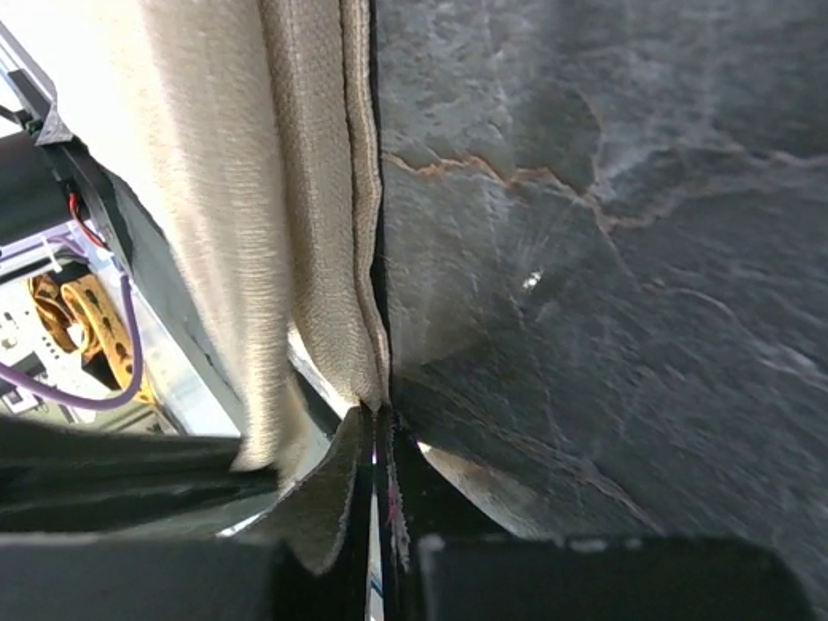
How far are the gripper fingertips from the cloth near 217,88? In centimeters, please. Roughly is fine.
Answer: 8 centimeters
